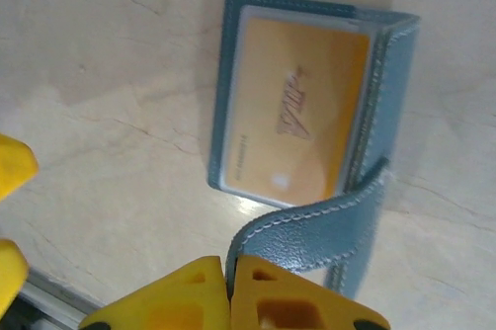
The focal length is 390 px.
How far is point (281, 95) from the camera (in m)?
0.183
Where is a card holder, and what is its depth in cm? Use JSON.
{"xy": [325, 231], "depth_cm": 11.1}
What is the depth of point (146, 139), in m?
0.229
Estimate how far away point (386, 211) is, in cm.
18.7
